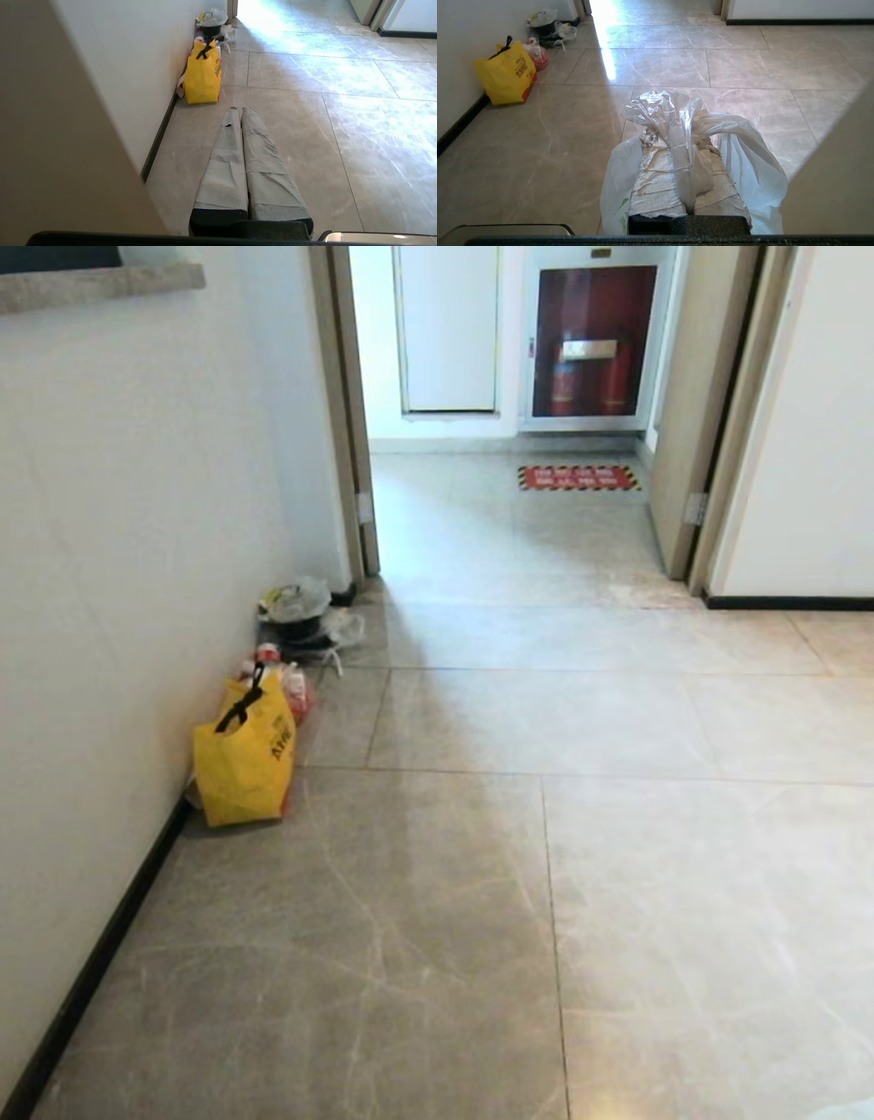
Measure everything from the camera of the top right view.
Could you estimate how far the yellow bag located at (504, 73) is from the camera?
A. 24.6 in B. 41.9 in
B
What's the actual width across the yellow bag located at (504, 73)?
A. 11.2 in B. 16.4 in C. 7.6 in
A
